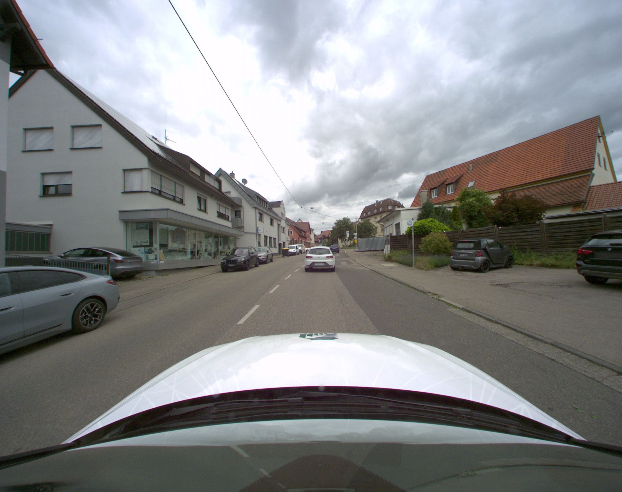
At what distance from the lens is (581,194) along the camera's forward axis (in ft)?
62.0

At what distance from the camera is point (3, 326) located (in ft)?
11.4

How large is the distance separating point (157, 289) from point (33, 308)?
6.38 metres

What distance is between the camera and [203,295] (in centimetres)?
782

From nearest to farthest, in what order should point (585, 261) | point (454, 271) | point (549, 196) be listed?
point (585, 261)
point (454, 271)
point (549, 196)

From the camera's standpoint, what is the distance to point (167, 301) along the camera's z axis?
23.6 ft

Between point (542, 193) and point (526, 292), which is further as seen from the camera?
point (542, 193)

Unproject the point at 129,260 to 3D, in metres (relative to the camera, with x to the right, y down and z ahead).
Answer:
(-9.61, 0.79, 12.01)

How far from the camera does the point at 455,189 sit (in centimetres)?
3212

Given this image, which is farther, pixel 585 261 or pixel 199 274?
pixel 199 274

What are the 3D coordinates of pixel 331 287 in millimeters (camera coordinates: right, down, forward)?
(581, 1515, 8242)

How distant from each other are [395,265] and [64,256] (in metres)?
18.0

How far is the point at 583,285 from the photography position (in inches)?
267

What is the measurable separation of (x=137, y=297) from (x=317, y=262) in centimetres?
777

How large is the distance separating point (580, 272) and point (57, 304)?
1270cm

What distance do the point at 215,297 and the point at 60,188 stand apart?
18.1 meters

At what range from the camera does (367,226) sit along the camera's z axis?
69688 mm

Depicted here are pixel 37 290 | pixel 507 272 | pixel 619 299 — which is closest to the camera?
pixel 37 290

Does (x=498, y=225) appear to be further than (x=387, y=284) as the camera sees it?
Yes

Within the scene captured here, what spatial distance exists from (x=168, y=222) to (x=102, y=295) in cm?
1106

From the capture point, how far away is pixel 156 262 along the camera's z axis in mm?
13700

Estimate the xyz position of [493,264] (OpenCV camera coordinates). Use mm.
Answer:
(8014, 885, 10478)

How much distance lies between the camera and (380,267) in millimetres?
14474
